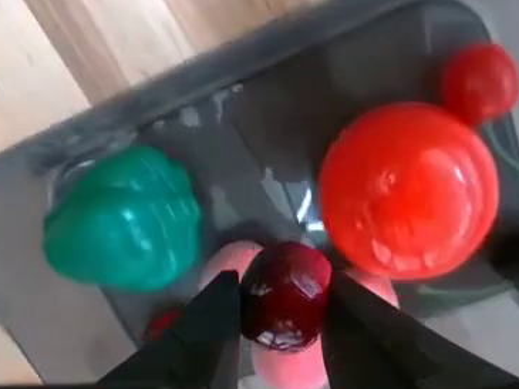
From where the picture was taken, the small dark red toy cherry at 290,271 is about 9 cm away.
